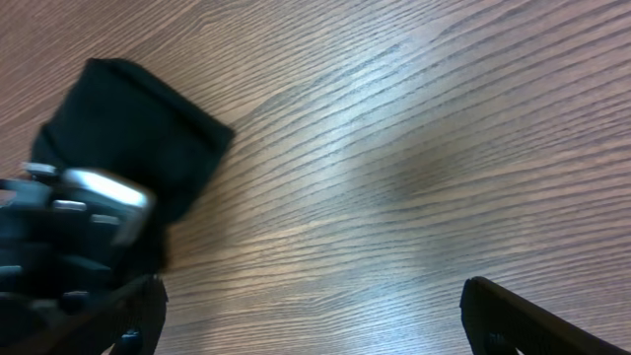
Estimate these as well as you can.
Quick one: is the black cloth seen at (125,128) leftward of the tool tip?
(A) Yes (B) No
A
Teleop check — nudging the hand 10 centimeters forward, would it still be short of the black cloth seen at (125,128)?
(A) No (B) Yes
B
